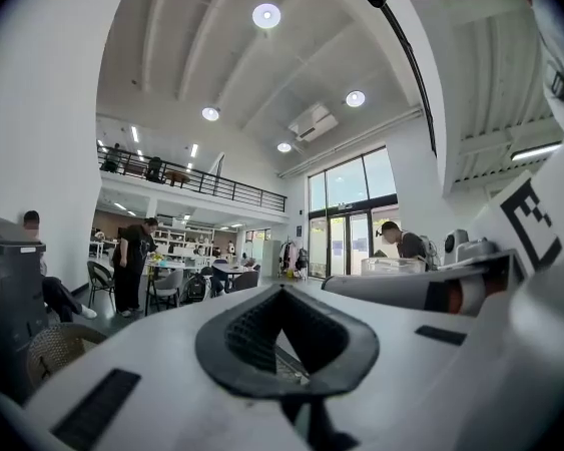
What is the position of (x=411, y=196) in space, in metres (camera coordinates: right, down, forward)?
(3.101, -0.644, 2.959)

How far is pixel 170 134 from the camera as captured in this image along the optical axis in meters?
3.76

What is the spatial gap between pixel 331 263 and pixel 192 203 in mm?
4681

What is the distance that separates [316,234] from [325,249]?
2.152 feet

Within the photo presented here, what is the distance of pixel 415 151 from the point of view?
2.84 m

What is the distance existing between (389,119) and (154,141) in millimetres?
8287

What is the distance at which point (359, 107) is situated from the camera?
360.7 centimetres

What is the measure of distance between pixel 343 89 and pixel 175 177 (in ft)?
18.35

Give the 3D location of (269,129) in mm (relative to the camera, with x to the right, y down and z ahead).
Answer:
(-438, -3518, 4949)

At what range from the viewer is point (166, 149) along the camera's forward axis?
511.7cm

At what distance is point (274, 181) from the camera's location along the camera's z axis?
643.2 centimetres

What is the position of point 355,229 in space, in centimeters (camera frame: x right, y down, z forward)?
(222.8, 12.3, 437.3)

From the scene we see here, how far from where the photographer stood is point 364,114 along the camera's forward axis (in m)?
3.65

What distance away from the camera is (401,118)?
284.6 centimetres

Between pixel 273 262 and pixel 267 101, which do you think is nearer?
pixel 267 101

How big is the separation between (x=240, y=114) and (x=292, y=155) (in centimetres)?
270.0

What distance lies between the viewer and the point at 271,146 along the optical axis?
5869 mm

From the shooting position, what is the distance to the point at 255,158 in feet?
19.11

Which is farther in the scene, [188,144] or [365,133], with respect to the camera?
[188,144]

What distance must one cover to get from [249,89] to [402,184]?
4.95m

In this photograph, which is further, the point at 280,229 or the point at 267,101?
the point at 280,229
